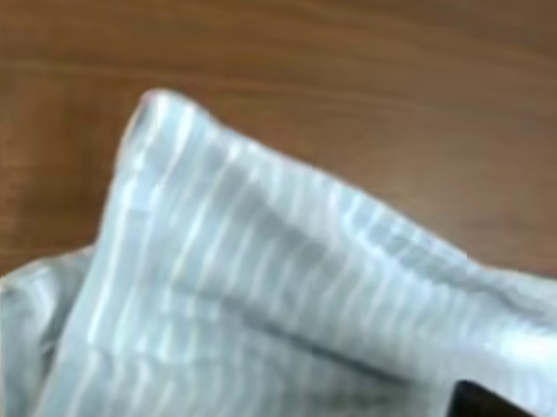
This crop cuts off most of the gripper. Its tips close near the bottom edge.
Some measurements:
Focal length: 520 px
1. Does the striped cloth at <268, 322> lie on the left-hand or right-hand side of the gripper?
right
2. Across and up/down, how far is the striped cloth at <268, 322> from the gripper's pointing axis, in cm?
right: 2.3, then down: 5.3
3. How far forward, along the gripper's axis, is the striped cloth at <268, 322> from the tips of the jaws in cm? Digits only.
9.6
